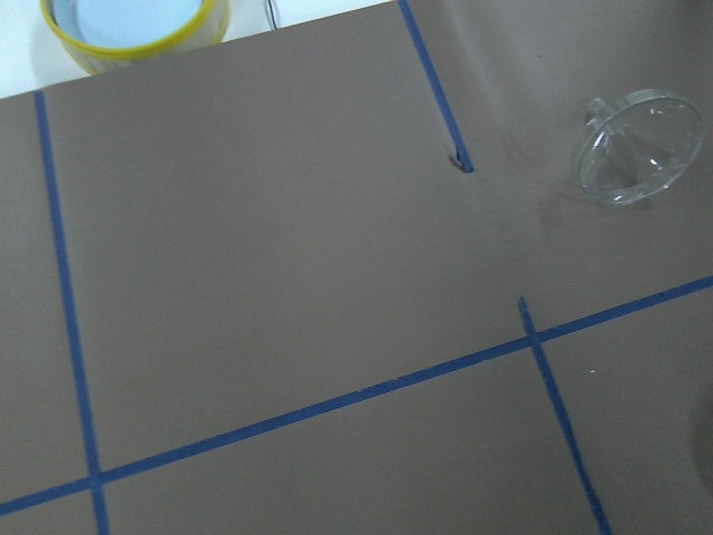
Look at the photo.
Between the spot at pixel (484, 488) and the spot at pixel (16, 142), the lens is nearest to the spot at pixel (484, 488).
Seen from the camera, the spot at pixel (42, 249) lies at a depth of 491 millimeters.
The distance from the spot at pixel (701, 455) to the spot at pixel (586, 247) is 208 millimeters.
The range from the camera to the spot at pixel (703, 513) is 442 millimeters.
Relative to the camera, the spot at pixel (29, 193) sits at a depth of 506 millimeters.
Along the camera's viewing axis, the spot at pixel (701, 455) is 454 millimeters out.
From the lens, the spot at pixel (586, 247) is about 503 millimeters away.
